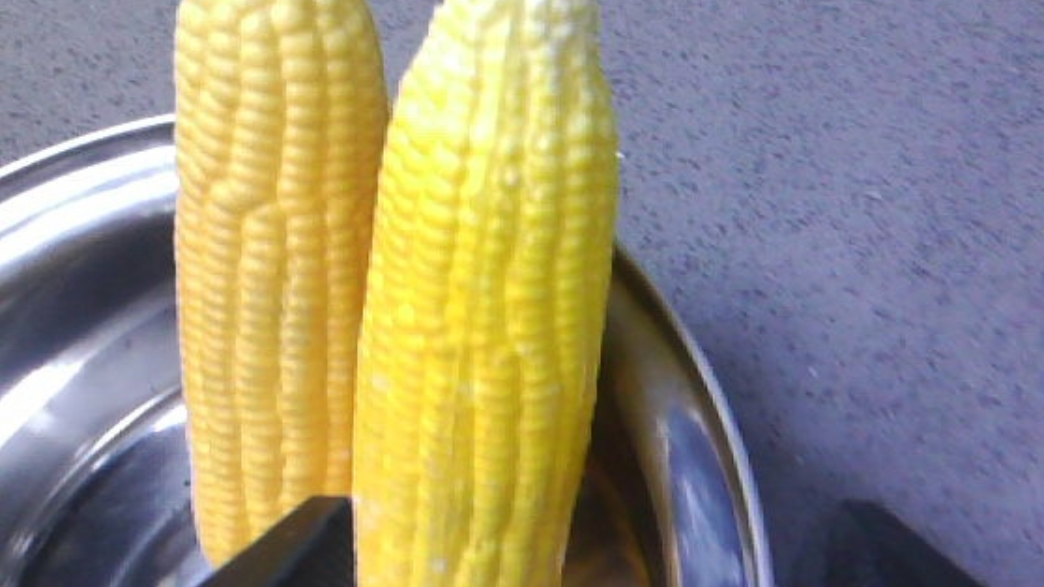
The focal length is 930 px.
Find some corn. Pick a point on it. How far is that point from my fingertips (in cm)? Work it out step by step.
Where the fingertips would meet: at (598, 570), depth ~ 12.0 cm
Corn: at (487, 298), depth ~ 16.4 cm
Ahead = object depth - fingertip depth = 16.4 - 12.0 = 4.4 cm
Right of the fingertips ~ -2.0 cm
Down from the fingertips ~ -3.7 cm
Straight-line distance = sqrt(ahead**2 + right**2 + down**2) = sqrt(4.4**2 + (-2.0)**2 + (-3.7)**2) = 6.1 cm
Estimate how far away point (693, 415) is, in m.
0.19
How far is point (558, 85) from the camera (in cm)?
15.2
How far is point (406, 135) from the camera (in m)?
0.16
